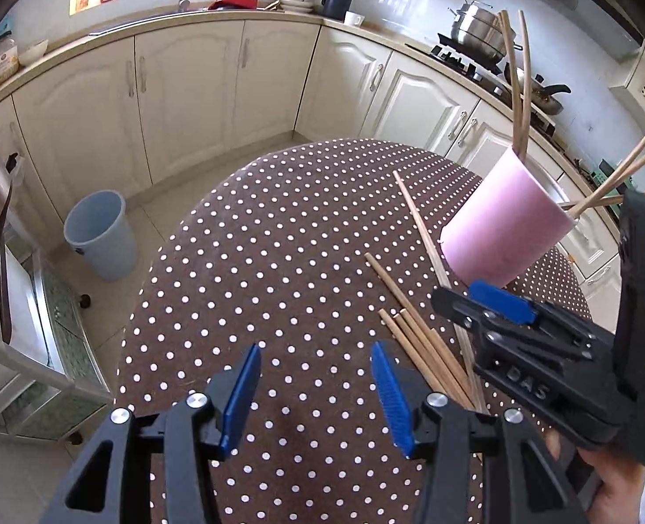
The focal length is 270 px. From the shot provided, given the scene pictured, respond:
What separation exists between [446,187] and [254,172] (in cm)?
22.5

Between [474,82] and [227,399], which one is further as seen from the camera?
[474,82]

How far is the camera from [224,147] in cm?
117.2

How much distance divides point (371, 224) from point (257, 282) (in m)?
0.108

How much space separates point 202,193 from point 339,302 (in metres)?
1.144

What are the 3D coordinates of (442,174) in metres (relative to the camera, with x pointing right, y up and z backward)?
(0.157, 0.117, -0.315)

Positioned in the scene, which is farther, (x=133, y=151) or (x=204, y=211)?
(x=133, y=151)

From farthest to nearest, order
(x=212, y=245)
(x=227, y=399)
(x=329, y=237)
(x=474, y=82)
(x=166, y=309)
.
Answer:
(x=474, y=82), (x=329, y=237), (x=212, y=245), (x=166, y=309), (x=227, y=399)

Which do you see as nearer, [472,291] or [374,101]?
[472,291]

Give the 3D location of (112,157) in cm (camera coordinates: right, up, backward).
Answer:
(-76.4, 40.2, -71.2)

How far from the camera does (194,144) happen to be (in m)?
1.016

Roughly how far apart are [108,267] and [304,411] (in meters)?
0.956

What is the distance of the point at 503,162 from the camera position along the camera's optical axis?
16.2cm

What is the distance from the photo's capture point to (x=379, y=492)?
0.359 ft

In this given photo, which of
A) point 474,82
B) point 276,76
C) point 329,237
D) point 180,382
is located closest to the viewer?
point 180,382

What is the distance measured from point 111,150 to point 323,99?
102.4 cm

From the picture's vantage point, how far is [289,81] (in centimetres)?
113.1

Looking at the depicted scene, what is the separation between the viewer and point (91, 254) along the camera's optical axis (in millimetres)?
635

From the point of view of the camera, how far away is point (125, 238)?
0.741m

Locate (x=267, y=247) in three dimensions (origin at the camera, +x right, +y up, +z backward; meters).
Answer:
(-0.038, 0.010, -0.183)

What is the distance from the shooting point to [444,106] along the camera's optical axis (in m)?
0.865

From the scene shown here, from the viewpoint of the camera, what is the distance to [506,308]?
137mm

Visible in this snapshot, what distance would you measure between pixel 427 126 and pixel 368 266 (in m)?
1.045
